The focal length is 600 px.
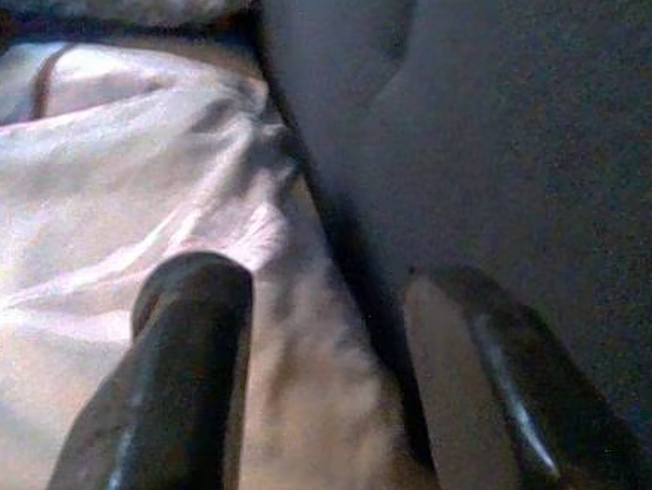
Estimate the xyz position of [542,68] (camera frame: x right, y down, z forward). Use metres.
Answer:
(0.070, -0.057, 0.195)

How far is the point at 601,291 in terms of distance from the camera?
0.172 m

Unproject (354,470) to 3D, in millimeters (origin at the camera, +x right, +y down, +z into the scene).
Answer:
(10, 76, 195)

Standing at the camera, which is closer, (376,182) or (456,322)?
(456,322)

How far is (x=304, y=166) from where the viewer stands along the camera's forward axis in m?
0.469

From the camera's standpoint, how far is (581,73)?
7.00 inches

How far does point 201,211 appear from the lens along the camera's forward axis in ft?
1.061

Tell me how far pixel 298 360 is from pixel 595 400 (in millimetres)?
178

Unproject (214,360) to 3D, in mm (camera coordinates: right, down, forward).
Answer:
(-13, 13, 67)

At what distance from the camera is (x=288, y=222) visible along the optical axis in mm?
331

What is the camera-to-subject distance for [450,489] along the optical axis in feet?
0.268

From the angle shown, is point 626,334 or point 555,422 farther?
point 626,334

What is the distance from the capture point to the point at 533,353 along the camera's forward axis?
0.070 meters

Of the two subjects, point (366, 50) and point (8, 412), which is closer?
point (8, 412)

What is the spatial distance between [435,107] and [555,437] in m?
0.223

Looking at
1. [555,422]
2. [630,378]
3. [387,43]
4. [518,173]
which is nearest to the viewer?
[555,422]

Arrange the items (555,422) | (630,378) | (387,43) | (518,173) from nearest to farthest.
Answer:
(555,422), (630,378), (518,173), (387,43)

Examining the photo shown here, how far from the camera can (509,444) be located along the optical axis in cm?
6.3

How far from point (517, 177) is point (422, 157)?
0.256ft

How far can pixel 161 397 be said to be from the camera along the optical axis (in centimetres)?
6.0

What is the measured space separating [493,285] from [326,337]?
171 millimetres

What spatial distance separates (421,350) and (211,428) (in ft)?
0.160
